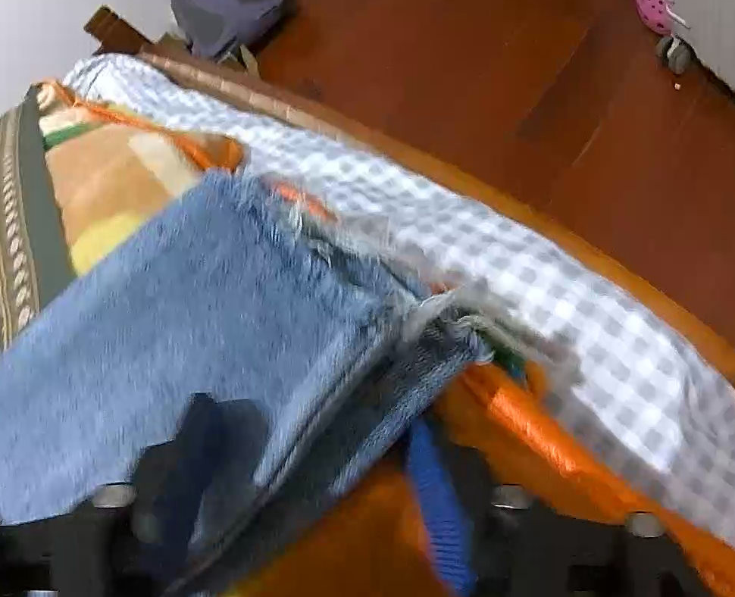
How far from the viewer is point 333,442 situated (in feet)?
0.37

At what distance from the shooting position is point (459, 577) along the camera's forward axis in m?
0.07

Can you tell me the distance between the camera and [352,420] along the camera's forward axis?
0.11m

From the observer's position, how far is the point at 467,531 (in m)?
0.07

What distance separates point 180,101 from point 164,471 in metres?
0.48

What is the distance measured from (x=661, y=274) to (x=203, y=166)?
617 millimetres

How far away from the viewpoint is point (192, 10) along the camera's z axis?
116.5 cm

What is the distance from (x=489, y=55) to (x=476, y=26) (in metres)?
0.11

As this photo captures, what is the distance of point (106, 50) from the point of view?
2.424 ft

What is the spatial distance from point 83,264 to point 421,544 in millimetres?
211

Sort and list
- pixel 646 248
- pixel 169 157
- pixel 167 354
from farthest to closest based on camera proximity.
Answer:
1. pixel 646 248
2. pixel 169 157
3. pixel 167 354

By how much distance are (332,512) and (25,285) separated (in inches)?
9.62

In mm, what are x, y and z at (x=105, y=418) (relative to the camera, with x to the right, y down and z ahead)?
(-84, 40, 132)

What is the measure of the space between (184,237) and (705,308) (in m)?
0.67

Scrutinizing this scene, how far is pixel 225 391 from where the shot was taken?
120 millimetres

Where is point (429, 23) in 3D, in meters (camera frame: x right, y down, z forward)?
(0.161, -0.634, 0.949)

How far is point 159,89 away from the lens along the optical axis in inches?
19.45

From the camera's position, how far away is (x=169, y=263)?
14.6 centimetres

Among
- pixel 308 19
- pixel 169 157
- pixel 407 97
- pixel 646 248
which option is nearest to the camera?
pixel 169 157

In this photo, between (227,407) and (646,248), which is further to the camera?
(646,248)

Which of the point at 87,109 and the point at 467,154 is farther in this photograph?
the point at 467,154

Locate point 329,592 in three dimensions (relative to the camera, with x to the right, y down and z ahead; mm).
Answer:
(-7, 74, 101)

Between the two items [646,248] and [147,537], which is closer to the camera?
[147,537]
